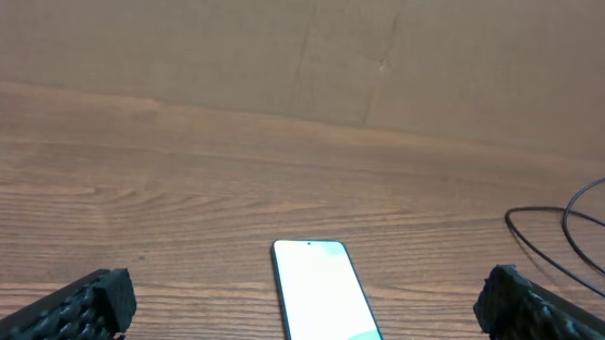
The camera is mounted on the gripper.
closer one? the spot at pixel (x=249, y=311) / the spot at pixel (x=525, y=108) spot at pixel (x=249, y=311)
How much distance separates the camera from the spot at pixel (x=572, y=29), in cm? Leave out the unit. 66.1
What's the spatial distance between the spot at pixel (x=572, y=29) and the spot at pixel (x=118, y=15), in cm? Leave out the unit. 79.0
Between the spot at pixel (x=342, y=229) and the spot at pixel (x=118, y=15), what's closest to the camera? spot at pixel (x=342, y=229)
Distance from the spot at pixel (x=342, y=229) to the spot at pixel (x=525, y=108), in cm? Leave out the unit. 56.6
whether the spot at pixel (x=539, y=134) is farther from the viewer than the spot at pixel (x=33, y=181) Yes.
